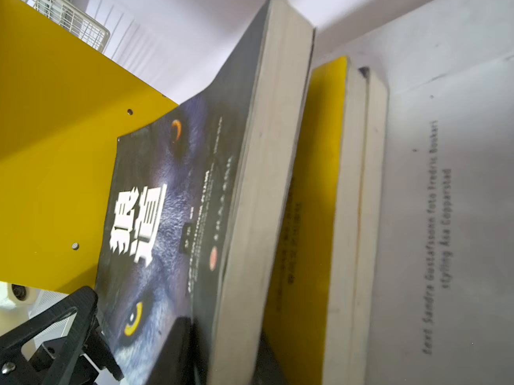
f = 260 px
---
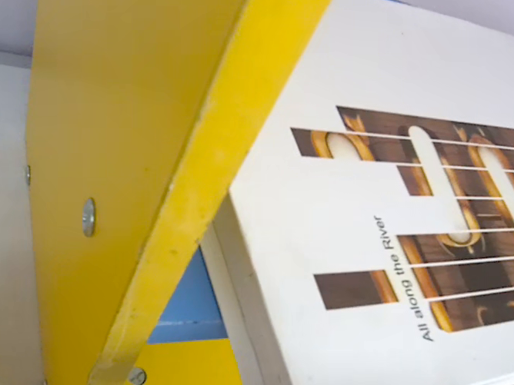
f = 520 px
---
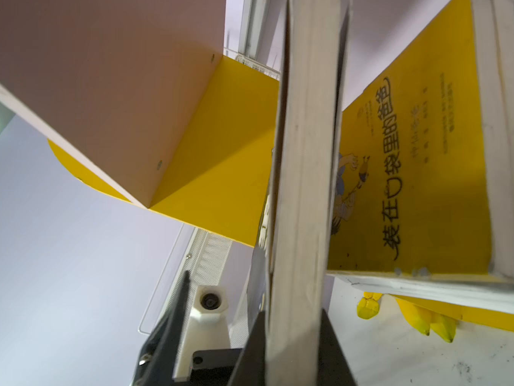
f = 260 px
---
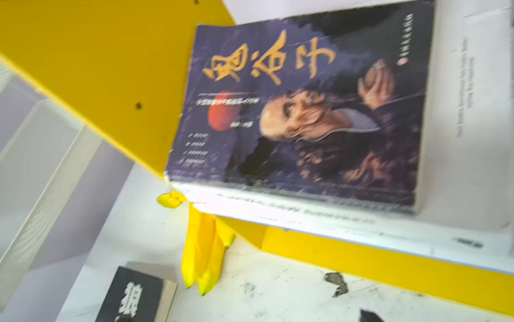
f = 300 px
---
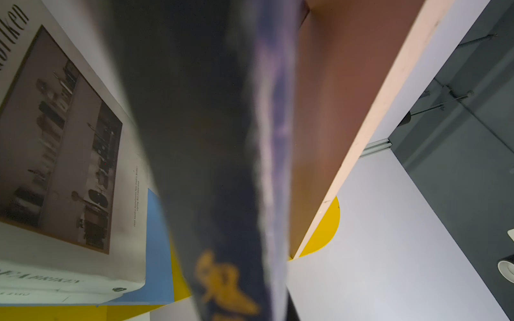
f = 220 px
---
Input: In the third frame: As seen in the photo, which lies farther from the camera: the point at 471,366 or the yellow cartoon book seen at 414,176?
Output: the point at 471,366
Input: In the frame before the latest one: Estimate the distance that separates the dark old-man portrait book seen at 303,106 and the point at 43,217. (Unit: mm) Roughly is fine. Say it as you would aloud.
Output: four hundred sixty-seven millimetres
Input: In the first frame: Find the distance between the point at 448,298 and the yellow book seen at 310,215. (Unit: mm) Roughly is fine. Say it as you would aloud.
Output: forty-six millimetres
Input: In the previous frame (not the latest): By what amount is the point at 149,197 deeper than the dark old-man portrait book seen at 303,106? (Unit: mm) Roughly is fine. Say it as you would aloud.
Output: four hundred three millimetres
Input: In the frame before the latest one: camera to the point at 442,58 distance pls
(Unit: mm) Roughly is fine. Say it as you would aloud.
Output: two hundred fourteen millimetres
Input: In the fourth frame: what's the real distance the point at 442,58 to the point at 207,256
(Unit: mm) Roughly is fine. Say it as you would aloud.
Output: three hundred fifty-one millimetres
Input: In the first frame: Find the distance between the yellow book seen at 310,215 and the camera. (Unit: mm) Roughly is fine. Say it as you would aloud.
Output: one hundred one millimetres
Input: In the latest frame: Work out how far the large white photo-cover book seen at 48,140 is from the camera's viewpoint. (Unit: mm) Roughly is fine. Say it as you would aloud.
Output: one hundred fifty-four millimetres
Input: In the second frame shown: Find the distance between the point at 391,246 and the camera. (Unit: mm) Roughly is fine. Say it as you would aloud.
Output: one hundred sixty-one millimetres
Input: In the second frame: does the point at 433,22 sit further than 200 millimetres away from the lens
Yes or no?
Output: yes
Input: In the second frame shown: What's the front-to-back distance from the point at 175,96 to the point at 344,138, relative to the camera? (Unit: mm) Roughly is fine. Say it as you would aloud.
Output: eighty-six millimetres
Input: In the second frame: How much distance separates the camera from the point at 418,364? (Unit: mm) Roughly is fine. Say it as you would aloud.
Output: one hundred thirty-six millimetres
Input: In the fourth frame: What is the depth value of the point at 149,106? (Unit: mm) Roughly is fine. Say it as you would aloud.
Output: two hundred sixty-five millimetres
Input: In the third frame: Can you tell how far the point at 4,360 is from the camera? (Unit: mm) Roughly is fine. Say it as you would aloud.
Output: six hundred twenty-three millimetres
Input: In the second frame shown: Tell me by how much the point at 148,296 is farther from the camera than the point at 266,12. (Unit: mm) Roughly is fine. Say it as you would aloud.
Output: fifty millimetres
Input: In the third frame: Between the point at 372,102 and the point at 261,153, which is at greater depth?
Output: the point at 261,153
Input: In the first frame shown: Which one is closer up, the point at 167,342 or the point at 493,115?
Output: the point at 167,342
